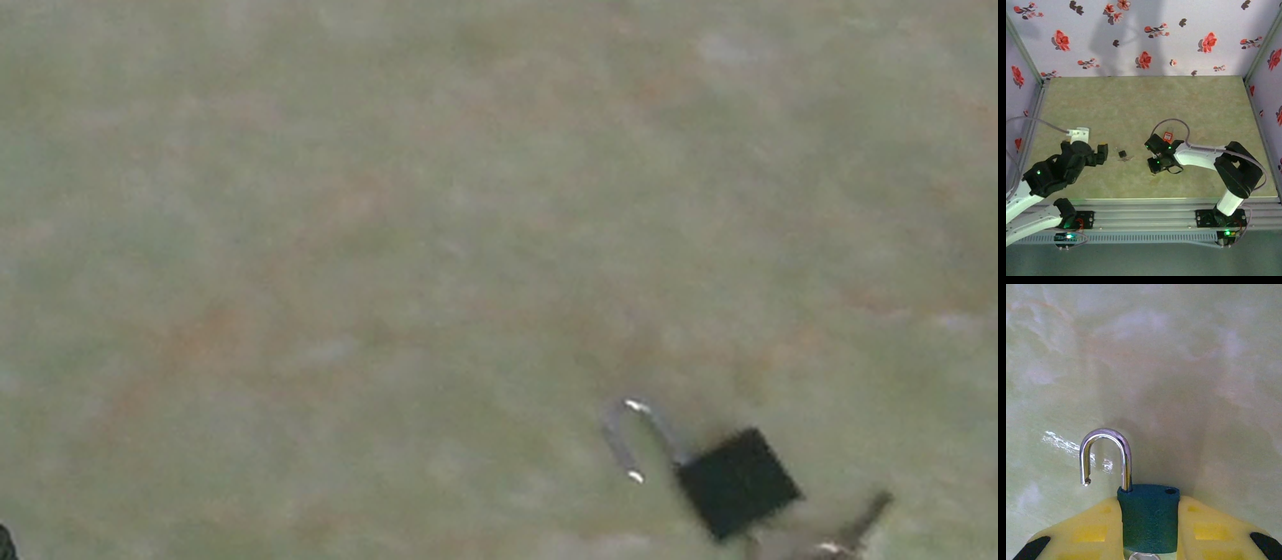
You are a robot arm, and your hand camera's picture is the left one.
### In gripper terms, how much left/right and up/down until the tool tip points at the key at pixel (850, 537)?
11.2 cm right; 18.4 cm down

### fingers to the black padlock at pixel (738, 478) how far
25.2 cm

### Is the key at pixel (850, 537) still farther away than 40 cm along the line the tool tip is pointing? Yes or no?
No

